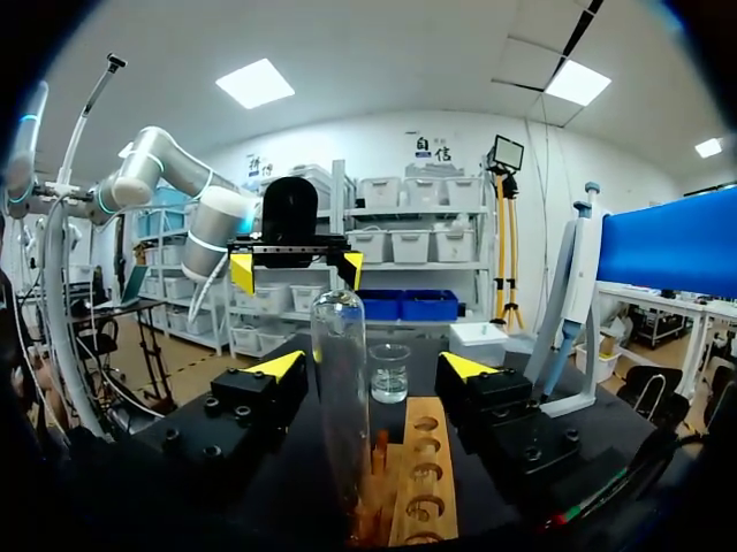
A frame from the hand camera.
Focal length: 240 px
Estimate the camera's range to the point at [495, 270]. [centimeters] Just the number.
165.9
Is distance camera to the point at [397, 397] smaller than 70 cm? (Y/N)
Y
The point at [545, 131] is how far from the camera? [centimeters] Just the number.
199.0
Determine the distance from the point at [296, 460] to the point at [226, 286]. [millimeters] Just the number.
2299
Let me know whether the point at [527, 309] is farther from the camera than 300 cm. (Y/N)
N
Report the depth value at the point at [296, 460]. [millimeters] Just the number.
201
